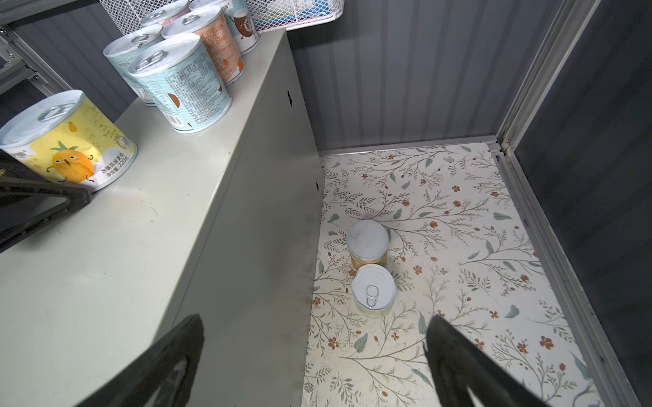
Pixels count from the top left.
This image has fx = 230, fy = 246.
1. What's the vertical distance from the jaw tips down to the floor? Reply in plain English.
The fingertips are 14.7 inches off the floor.
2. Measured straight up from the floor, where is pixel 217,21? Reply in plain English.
Relative to the floor, the height of pixel 217,21 is 16.0 inches.
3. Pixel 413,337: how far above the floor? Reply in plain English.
Pixel 413,337 is 0.0 inches above the floor.
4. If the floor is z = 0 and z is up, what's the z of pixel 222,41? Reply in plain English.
Pixel 222,41 is 15.4 inches above the floor.
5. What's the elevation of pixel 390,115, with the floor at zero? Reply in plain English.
Measured up from the floor, pixel 390,115 is at 3.0 inches.
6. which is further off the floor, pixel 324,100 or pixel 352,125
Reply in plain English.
Of pixel 324,100 and pixel 352,125, pixel 324,100 is higher.
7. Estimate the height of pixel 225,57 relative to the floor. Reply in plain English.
Pixel 225,57 is 14.9 inches above the floor.
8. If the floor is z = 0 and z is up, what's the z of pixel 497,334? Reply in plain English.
Measured up from the floor, pixel 497,334 is at 0.0 inches.
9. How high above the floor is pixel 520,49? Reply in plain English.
Pixel 520,49 is 7.5 inches above the floor.
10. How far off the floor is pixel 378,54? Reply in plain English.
Relative to the floor, the height of pixel 378,54 is 9.0 inches.
